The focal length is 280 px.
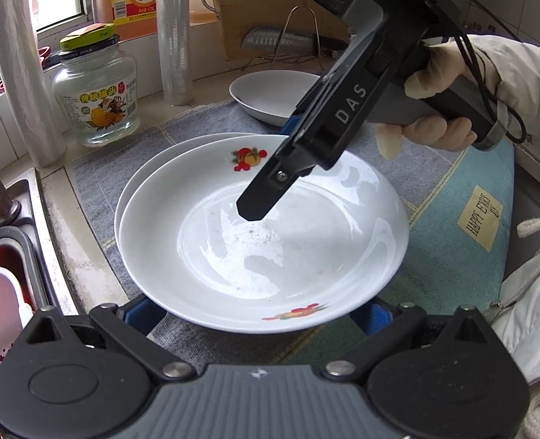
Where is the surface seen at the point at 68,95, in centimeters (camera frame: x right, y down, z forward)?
(-23.3, -14.7, 23.8)

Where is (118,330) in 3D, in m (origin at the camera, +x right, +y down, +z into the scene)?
(-0.048, 0.036, 0.075)

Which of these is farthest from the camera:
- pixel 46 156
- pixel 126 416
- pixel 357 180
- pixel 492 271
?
pixel 46 156

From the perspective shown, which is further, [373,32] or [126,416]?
[373,32]

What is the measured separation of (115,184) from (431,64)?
299mm

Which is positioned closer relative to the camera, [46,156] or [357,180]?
[357,180]

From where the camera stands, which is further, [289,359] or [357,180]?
[357,180]

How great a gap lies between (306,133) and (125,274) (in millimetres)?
168

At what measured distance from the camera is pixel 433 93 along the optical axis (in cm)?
15.0

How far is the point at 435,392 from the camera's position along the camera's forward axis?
0.046 meters

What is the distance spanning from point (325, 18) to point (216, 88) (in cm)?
30.7

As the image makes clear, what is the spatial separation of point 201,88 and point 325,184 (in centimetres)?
34.8

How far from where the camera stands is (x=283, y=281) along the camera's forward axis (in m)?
0.161

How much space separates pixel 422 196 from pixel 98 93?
1.292ft

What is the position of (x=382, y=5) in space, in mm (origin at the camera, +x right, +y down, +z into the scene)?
(66, -122, 114)

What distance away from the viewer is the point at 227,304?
143 mm

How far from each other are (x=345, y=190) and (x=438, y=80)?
10.5cm

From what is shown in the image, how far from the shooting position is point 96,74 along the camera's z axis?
0.802 ft

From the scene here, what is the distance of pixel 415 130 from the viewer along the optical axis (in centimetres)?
17.4

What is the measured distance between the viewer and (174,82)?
364 millimetres

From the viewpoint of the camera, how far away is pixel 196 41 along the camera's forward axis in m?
0.415

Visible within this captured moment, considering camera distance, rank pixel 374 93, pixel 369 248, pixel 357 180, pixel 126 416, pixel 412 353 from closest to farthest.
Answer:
1. pixel 126 416
2. pixel 412 353
3. pixel 374 93
4. pixel 369 248
5. pixel 357 180

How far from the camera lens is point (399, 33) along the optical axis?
0.116 m
